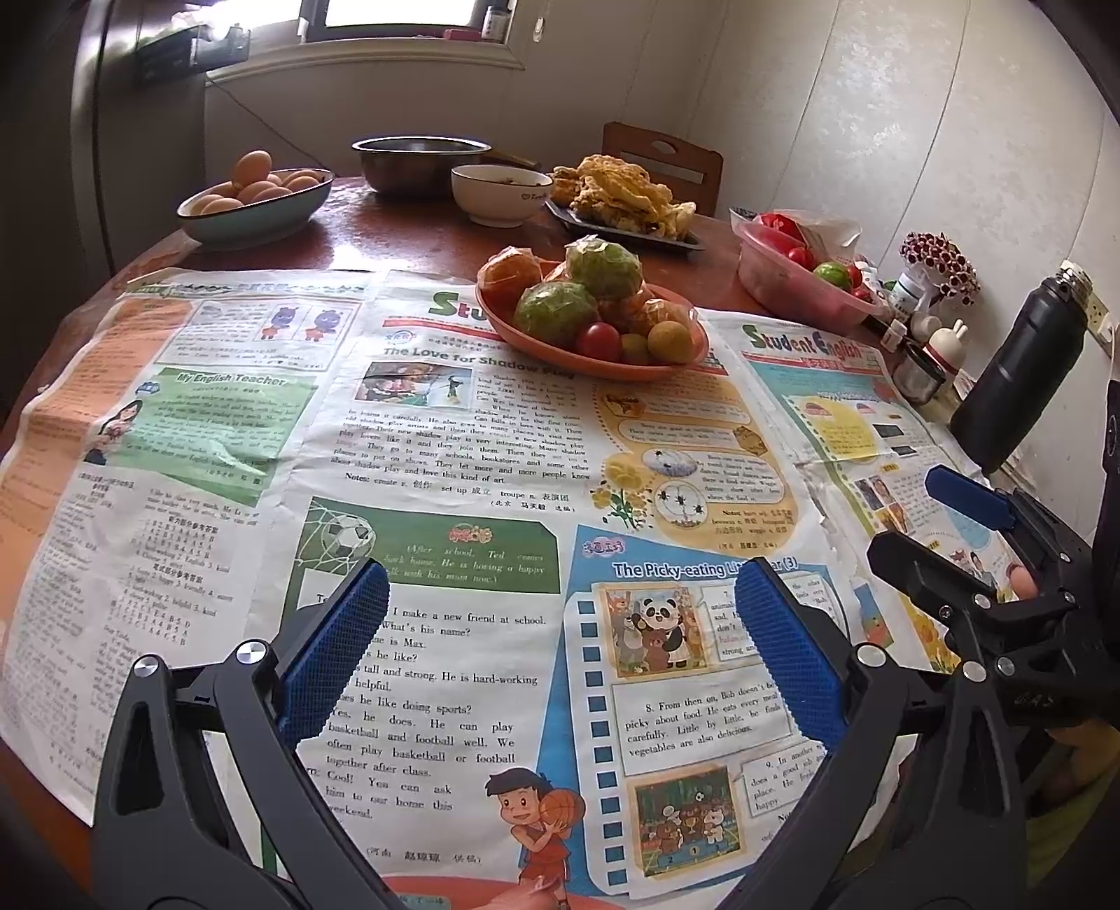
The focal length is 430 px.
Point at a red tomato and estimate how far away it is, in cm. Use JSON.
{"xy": [600, 342], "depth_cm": 23.6}
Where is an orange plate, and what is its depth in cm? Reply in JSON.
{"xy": [554, 355], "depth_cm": 23.1}
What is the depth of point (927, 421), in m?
0.37
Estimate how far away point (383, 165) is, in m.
0.41
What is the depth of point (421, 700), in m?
0.12
